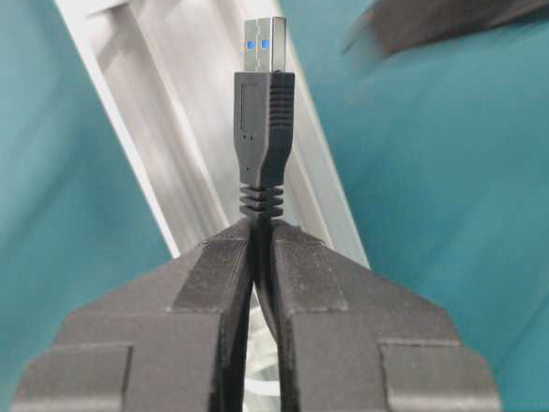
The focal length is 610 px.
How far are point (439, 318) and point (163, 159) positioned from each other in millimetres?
116

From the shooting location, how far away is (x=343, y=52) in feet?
0.723

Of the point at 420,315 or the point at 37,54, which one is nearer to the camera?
the point at 420,315

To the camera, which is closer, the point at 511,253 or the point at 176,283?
the point at 176,283

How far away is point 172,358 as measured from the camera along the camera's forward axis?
0.265ft

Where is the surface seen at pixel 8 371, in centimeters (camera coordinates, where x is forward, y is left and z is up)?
(20.7, 9.1, -5.7)

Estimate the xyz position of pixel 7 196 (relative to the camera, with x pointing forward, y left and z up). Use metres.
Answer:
(0.198, 0.087, 0.003)

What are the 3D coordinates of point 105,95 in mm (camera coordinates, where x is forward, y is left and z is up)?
(175, 48, 32)

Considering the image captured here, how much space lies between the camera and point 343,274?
0.362 ft

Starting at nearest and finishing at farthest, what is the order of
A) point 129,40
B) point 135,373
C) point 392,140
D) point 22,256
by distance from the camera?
point 135,373 → point 129,40 → point 22,256 → point 392,140

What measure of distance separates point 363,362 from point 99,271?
0.487 feet

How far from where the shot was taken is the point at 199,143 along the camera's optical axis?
0.619ft

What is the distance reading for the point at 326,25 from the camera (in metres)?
0.217

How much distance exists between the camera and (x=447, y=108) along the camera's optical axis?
0.770ft

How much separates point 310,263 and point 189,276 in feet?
0.077

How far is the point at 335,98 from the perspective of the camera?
22.3cm

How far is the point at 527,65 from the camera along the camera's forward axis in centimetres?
24.0

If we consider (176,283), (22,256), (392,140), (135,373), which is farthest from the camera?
(392,140)

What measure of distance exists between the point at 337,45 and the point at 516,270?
12.2cm

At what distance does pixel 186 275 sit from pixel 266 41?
0.052m

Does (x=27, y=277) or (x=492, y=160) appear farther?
(x=492, y=160)

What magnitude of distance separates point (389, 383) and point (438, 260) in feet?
0.576

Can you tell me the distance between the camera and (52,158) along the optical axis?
0.653 feet
